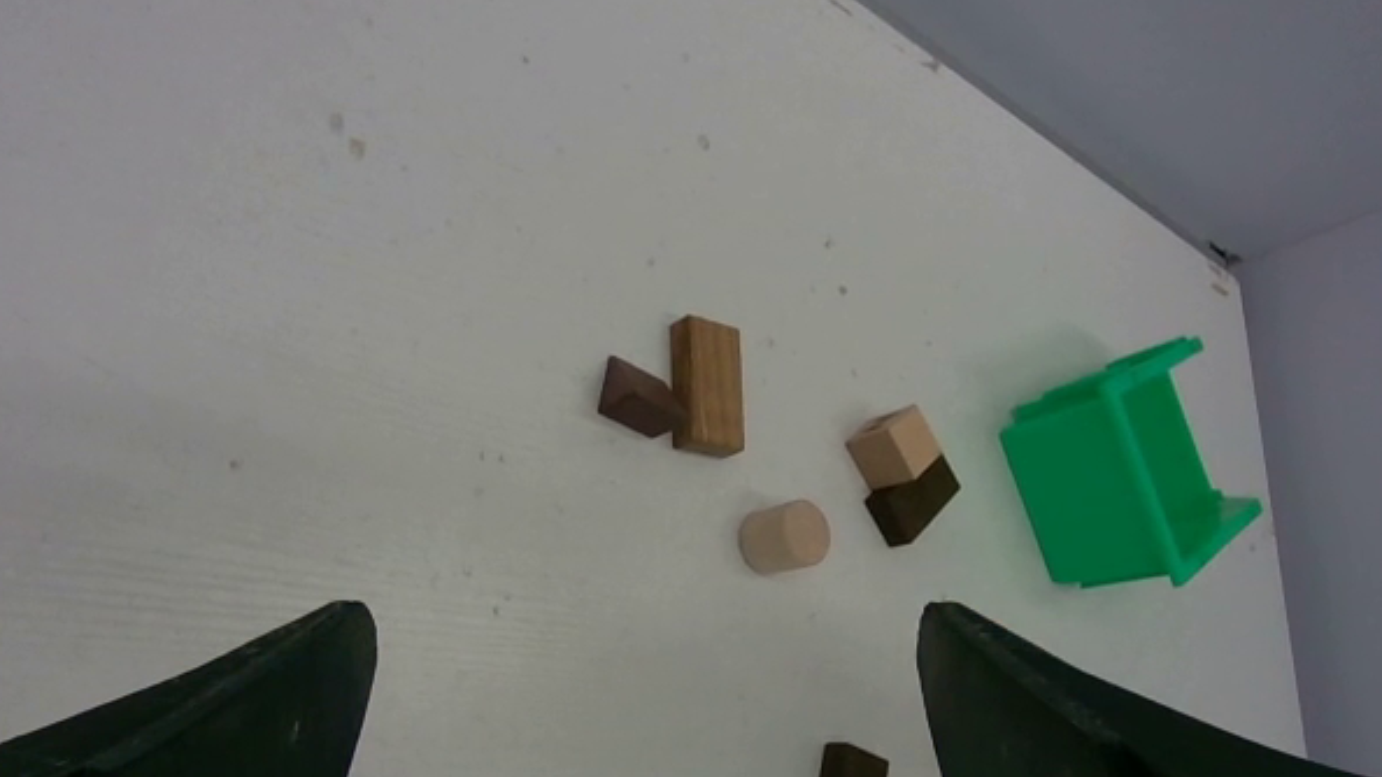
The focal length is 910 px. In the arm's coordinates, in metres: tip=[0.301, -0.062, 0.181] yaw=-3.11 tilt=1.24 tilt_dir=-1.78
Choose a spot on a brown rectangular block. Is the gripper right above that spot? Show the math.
Brown rectangular block: pixel (706, 345)
Spot straight below the gripper: (328, 740)
Error right in the image ≈ 0.136 m
Error up in the image ≈ 0.177 m
Image right, in the arm's axes = (cos(yaw), sin(yaw)) = (cos(-3.11), sin(-3.11)) = (-1.000, -0.032)
Image up, in the arm's axes = (-sin(yaw), cos(yaw)) = (0.032, -1.000)
Move = error right × image right + error up × image up = 0.136 × (-1.000, -0.032) + 0.177 × (0.032, -1.000) = (-0.130, -0.181) m
Target = tip + move = (0.301, -0.062) + (-0.130, -0.181) = (0.171, -0.243) m
Length of the move = √((-0.130)² + (-0.181)²) = 0.223 m
Lined up (within 0.02 m)? 0.223 ≥ 0.02, so no
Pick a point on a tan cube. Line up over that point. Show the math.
Tan cube: pixel (892, 447)
Spot straight below the gripper: (328, 740)
Error right in the image ≈ 0.243 m
Error up in the image ≈ 0.151 m
Image right, in the arm's axes = (cos(yaw), sin(yaw)) = (cos(-3.11), sin(-3.11)) = (-1.000, -0.032)
Image up, in the arm's axes = (-sin(yaw), cos(yaw)) = (0.032, -1.000)
Move = error right × image right + error up × image up = 0.243 × (-1.000, -0.032) + 0.151 × (0.032, -1.000) = (-0.238, -0.159) m
Target = tip + move = (0.301, -0.062) + (-0.238, -0.159) = (0.063, -0.221) m
Length of the move = √((-0.238)² + (-0.159)²) = 0.286 m
Already lined up (within 0.02 m)? 0.286 ≥ 0.02, so no
